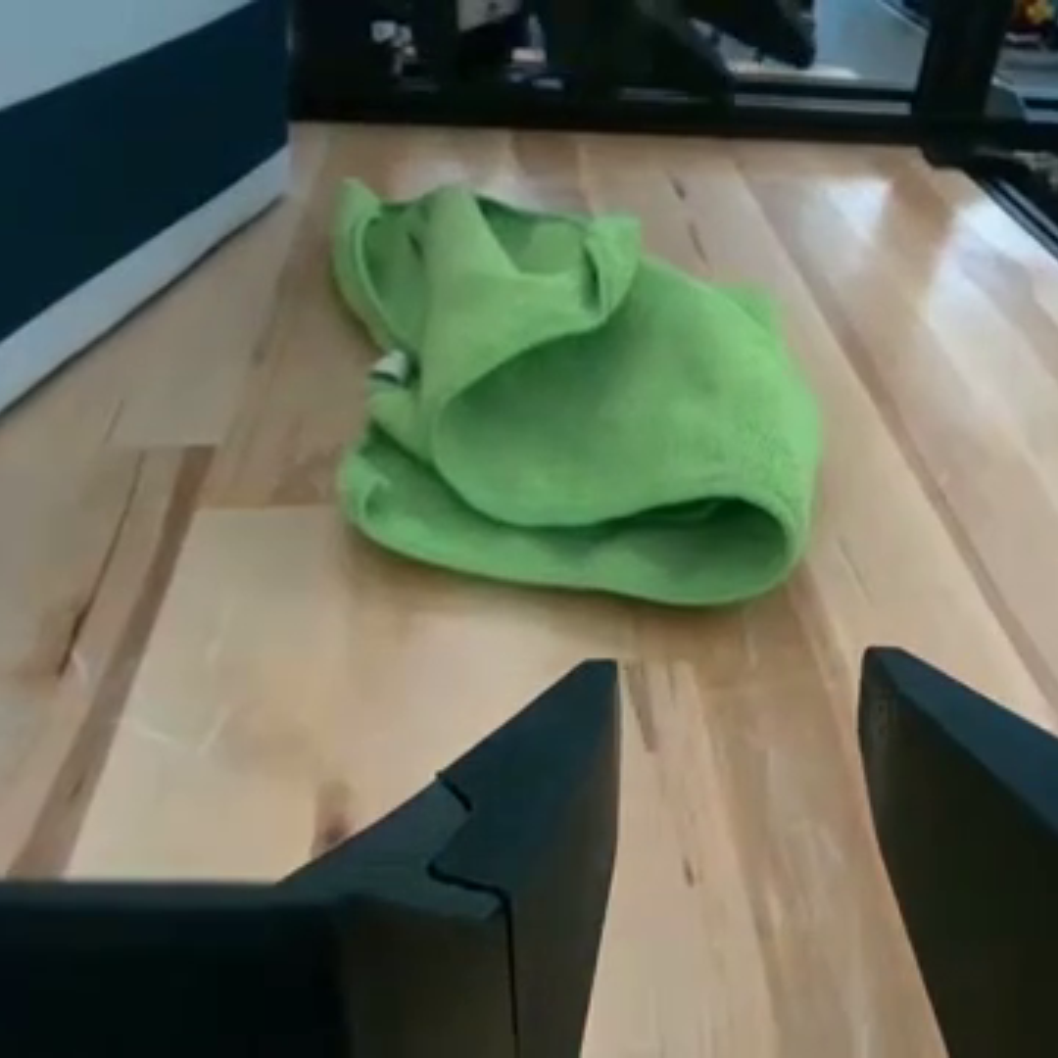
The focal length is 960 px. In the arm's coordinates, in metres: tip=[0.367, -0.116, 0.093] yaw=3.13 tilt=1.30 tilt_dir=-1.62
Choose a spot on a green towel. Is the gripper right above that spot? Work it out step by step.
Green towel: pixel (586, 454)
Going straight down, the gripper lands: below the image
Error right in the image ≈ -0.022 m
Error up in the image ≈ 0.151 m
Image right, in the arm's axes = (cos(yaw), sin(yaw)) = (cos(3.13), sin(3.13)) = (-1.000, 0.012)
Image up, in the arm's axes = (-sin(yaw), cos(yaw)) = (-0.012, -1.000)
Move = error right × image right + error up × image up = -0.022 × (-1.000, 0.012) + 0.151 × (-0.012, -1.000) = (0.020, -0.151) m
Goal = tip + move = (0.367, -0.116) + (0.020, -0.151) = (0.387, -0.267) m
Length of the move = √(0.020² + (-0.151)²) = 0.152 m
Lined up (within 0.02 m)? 0.152 ≥ 0.02, so no
